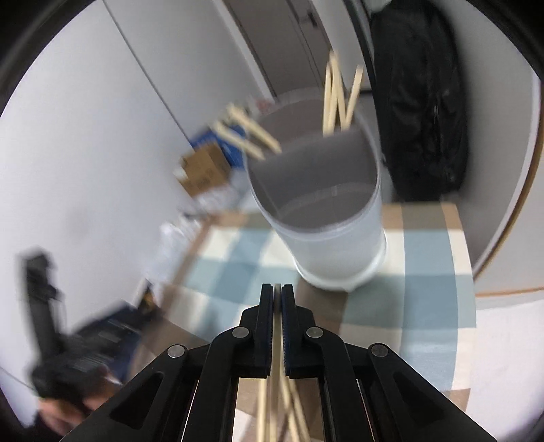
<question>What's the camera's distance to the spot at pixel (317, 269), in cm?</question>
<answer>20.2 cm</answer>
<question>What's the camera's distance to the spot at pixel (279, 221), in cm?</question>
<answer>17.1 cm</answer>
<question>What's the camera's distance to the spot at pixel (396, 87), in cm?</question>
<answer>23.3 cm</answer>
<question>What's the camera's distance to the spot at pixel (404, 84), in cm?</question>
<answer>21.3 cm</answer>
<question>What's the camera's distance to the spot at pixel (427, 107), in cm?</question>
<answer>21.5 cm</answer>
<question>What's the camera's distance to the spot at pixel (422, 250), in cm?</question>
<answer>21.0 cm</answer>
